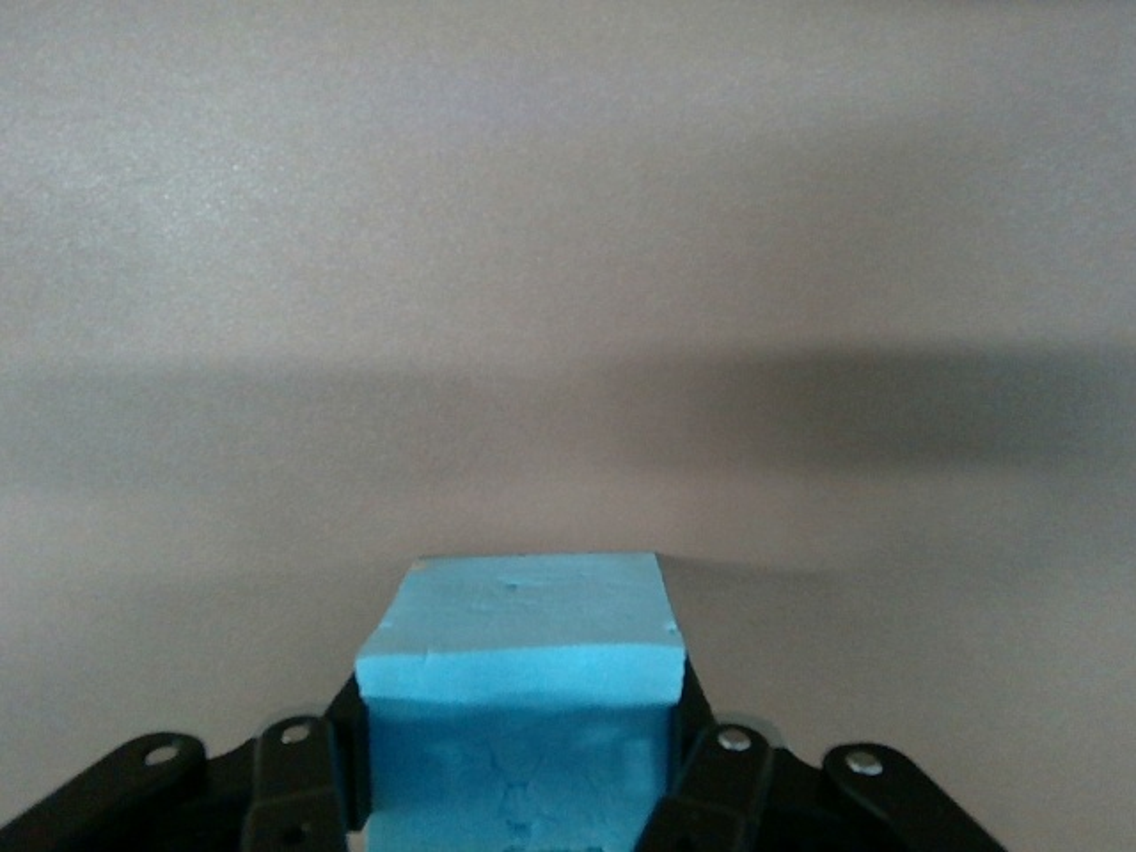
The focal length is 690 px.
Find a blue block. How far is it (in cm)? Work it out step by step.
Location: (519, 675)
Endpoints: (366, 702), (675, 702)
Size in the image = 675 − 366 = 309 px
True size ≈ 5.6 cm
Depth = focal length × true size ÷ size in the image = 690 × 5.6 ÷ 309 = 12.5 cm
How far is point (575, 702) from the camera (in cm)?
12.6
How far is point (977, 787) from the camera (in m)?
0.189
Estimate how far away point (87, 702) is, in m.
0.183
